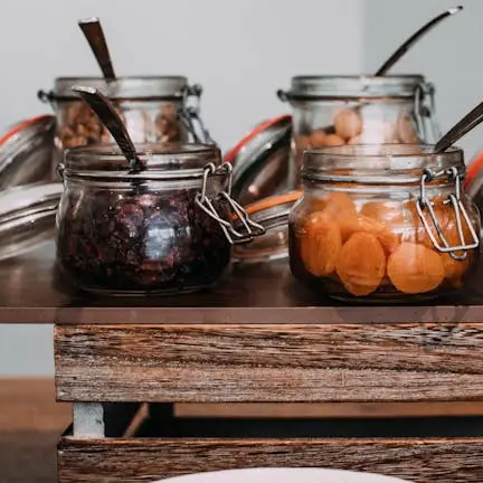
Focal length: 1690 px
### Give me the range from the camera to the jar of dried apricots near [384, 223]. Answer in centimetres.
Approx. 98.4 centimetres.

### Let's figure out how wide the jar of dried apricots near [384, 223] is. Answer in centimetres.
Approx. 11.0 centimetres.

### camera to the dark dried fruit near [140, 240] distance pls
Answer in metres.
Approx. 1.017 metres.

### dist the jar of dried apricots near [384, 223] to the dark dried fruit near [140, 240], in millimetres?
Approx. 150 millimetres.

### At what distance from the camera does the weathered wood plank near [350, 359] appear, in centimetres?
Approx. 98.9 centimetres.

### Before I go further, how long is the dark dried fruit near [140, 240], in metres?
Approx. 0.103 metres.

